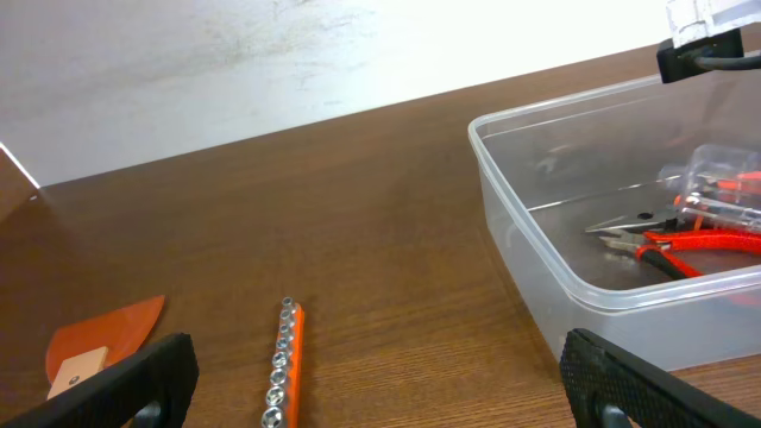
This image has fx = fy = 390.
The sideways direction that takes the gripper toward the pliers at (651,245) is right.
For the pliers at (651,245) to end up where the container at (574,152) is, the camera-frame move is 0.037 metres to the left, 0.074 metres up and 0.038 metres forward.
